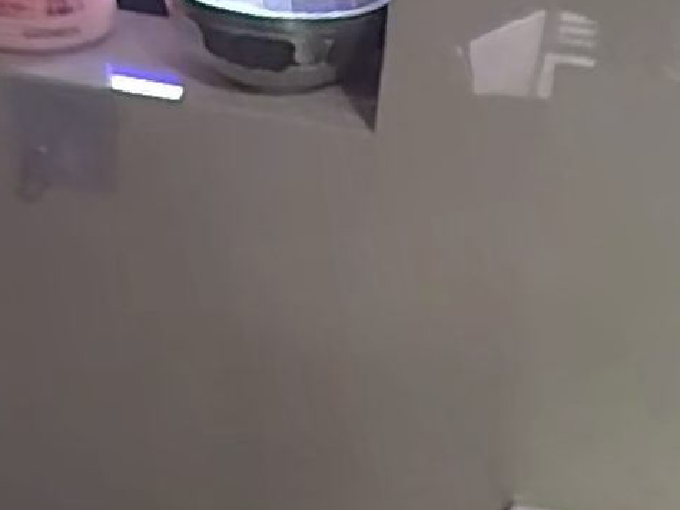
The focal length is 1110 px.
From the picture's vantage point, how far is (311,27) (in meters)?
0.597

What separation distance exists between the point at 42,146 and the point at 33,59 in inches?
2.60

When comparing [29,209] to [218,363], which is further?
[218,363]

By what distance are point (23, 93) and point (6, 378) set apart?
0.298 m

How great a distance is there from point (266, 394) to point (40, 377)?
0.580ft

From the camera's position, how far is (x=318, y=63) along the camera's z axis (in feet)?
2.063

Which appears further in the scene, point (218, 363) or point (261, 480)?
point (261, 480)

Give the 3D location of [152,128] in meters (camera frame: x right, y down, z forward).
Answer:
(-0.111, -0.075, 0.649)

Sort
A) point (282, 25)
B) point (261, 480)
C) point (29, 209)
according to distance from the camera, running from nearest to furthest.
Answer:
1. point (282, 25)
2. point (29, 209)
3. point (261, 480)

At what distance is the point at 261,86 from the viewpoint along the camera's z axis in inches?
25.26

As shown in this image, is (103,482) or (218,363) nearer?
(218,363)

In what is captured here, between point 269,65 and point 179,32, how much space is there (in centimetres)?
5.4

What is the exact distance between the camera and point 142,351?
2.674 feet

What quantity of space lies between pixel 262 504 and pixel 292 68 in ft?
1.416

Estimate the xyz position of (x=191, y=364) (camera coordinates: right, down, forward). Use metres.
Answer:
(-0.111, 0.082, 0.823)

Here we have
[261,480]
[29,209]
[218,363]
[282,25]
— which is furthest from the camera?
[261,480]

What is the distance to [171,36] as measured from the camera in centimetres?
63.2

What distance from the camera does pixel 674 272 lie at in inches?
31.65

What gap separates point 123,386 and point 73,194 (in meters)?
0.229

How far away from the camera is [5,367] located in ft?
2.766

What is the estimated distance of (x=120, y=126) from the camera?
648 millimetres

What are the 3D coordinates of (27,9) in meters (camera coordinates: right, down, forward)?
(-0.185, -0.146, 0.651)

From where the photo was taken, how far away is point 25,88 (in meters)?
0.636
